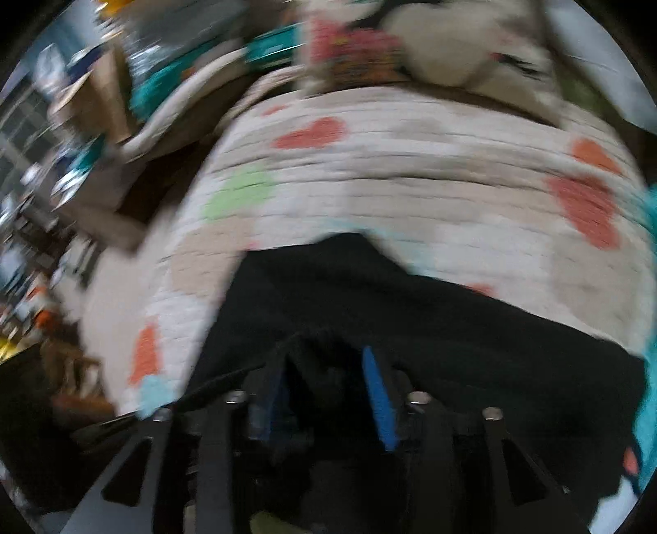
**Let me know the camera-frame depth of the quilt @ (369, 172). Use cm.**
21.5 cm or so.

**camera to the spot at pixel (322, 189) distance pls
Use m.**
About 0.229 m from the camera.

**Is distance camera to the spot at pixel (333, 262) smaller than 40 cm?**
Yep.

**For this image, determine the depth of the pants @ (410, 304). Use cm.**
It's about 15.6 cm away.

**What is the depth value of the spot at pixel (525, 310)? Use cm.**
I'd estimate 13.7 cm.

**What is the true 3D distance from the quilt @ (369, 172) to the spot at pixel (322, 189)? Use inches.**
That's roughly 1.9 in.

